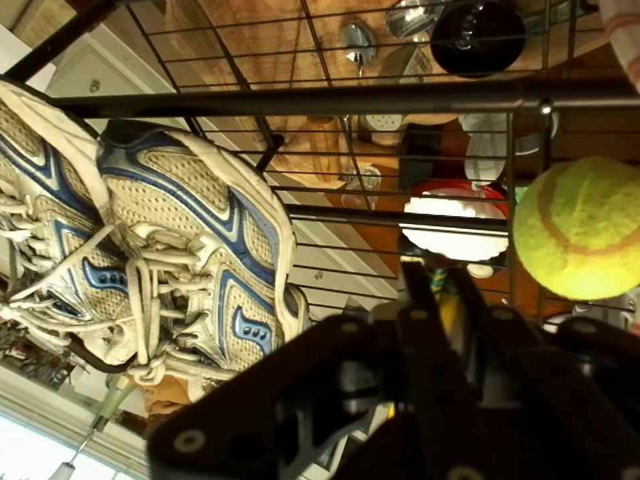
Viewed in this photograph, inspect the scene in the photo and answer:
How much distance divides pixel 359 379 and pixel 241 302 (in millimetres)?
225

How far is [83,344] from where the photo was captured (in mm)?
443

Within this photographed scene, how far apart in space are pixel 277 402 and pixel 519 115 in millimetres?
174

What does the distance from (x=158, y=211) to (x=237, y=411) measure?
21.0 cm

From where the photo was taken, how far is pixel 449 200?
59.9 centimetres

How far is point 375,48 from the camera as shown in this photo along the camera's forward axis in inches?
21.61

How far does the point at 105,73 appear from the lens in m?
1.802

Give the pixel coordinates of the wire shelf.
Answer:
[344,100]

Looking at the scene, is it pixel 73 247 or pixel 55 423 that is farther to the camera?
pixel 55 423

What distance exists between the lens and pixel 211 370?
340mm

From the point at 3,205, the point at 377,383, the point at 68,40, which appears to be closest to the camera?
the point at 377,383

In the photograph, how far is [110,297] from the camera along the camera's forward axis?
375 millimetres

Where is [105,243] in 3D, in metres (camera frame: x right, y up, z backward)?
(-0.158, -0.003, -0.367)

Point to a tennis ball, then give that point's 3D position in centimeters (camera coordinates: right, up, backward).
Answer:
(590,230), at (10.8, 0.4, -19.0)

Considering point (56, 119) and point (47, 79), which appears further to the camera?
point (47, 79)

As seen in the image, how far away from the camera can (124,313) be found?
0.393 metres

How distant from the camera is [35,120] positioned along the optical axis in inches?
11.78

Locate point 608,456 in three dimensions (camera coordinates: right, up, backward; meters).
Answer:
(0.043, -0.032, -0.071)

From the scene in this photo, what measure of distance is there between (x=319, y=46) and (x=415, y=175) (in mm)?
200
